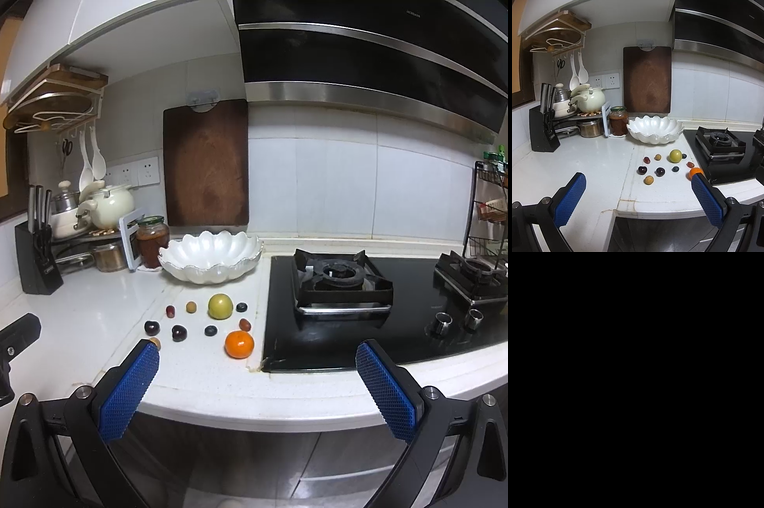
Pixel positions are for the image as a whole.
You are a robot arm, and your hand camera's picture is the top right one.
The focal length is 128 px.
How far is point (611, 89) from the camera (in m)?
0.720
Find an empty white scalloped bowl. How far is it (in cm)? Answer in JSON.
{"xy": [655, 128], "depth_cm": 72.6}
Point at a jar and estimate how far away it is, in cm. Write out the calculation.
Pixel: (618, 120)
Edge pixels: (618, 106), (618, 136)
Size in pixels = 136 - 106 = 30 px
Physical size: about 15.8 cm
Distance from the camera = focal length * physical size / size in pixels = 128 * 15.8 / 30 = 67.4 cm
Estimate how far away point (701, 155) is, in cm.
47.1
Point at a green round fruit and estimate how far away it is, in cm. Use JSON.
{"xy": [675, 156], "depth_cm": 43.6}
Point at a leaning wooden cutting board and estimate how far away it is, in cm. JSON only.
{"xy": [647, 81], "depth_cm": 65.7}
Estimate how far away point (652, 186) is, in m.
0.355
